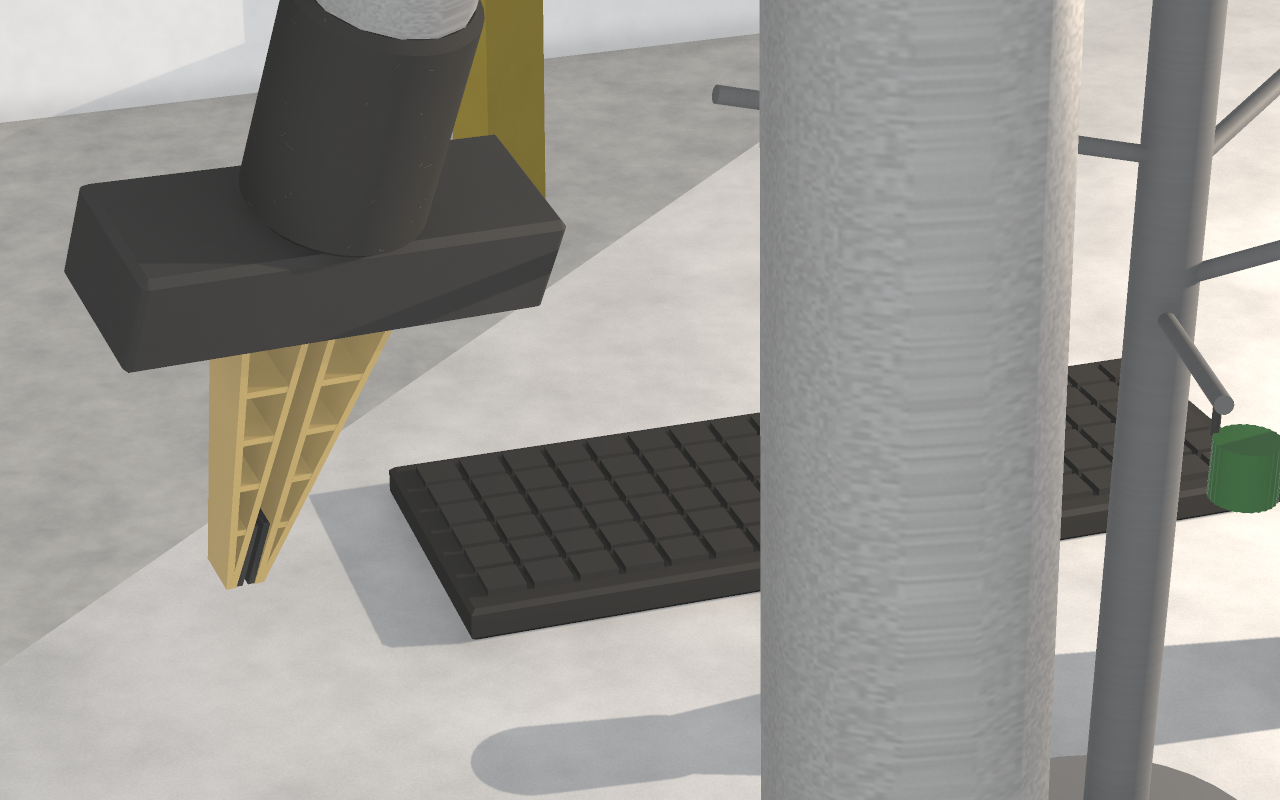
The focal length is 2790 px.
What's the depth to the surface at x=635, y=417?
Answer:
49.8 in
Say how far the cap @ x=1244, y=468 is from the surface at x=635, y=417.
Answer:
21.1 in
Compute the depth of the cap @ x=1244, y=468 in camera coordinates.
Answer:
29.7 in
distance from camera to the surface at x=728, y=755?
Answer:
40.0 in
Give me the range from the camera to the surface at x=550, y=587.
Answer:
43.2 in
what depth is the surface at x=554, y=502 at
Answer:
45.5 in
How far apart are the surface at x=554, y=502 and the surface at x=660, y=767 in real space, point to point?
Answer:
7.0 in
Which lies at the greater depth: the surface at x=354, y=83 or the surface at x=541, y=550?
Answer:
the surface at x=541, y=550
